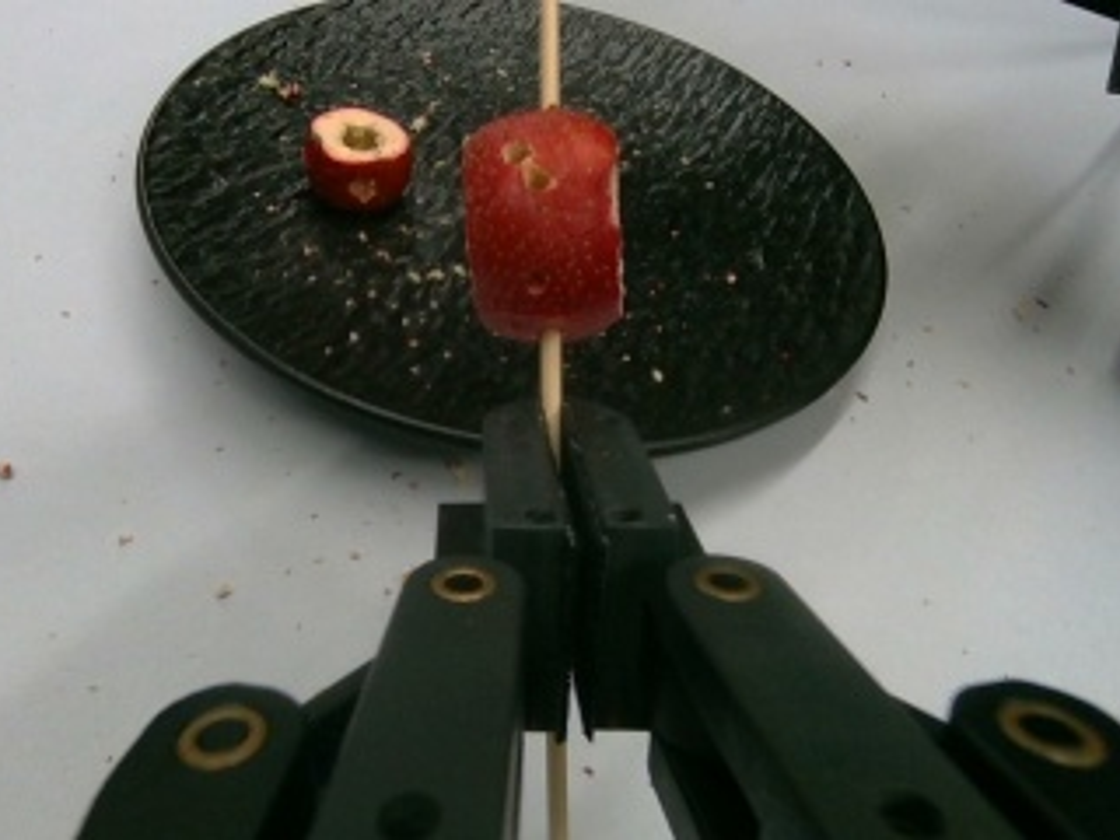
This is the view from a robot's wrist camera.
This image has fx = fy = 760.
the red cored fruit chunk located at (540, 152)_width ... 0.7 inches
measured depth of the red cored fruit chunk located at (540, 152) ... 3.1 inches
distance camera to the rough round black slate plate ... 7.4 inches
